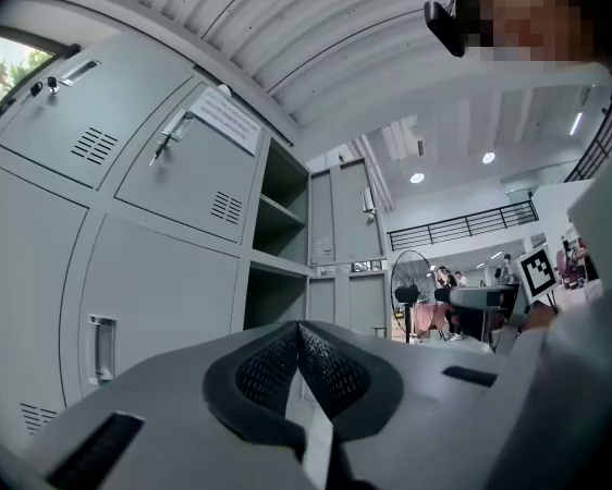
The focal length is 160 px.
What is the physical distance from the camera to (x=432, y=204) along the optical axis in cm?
515.1

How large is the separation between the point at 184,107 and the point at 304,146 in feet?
4.519

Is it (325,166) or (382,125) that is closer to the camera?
(382,125)

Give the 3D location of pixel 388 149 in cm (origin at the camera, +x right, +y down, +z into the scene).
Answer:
(248.5, -282.2, 425.9)

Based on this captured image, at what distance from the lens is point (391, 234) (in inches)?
236.25

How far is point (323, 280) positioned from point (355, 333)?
44.2cm

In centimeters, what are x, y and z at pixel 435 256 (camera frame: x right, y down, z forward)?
(423.6, 38.4, 469.0)

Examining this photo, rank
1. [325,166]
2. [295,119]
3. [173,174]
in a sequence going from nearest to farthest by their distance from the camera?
[173,174] → [295,119] → [325,166]

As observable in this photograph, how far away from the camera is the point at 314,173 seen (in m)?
0.692

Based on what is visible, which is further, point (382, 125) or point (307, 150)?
point (307, 150)

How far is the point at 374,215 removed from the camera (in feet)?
1.697

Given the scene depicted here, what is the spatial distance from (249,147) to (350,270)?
0.473 metres

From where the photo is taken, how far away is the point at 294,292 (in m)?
0.616

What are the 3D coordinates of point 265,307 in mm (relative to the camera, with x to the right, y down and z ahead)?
(-178, 278, 686)

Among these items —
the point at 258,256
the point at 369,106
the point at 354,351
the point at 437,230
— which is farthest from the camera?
the point at 437,230

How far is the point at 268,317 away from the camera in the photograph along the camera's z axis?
2.170 feet

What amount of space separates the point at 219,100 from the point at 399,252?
6.489 m

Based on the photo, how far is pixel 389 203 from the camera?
6123 mm

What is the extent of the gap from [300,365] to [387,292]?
38.7 centimetres

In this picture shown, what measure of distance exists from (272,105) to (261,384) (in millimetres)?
1720

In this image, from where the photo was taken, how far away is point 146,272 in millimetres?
189

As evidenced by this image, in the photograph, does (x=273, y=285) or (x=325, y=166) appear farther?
(x=325, y=166)

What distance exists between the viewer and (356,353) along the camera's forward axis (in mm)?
67
